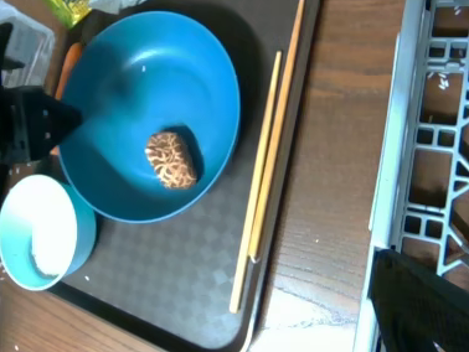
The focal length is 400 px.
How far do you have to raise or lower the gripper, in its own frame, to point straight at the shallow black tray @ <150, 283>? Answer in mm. 229 down
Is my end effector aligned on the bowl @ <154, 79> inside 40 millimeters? nope
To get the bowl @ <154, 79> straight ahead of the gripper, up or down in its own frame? down
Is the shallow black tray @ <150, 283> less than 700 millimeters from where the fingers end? yep
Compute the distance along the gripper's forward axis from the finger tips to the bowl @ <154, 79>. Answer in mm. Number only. 348
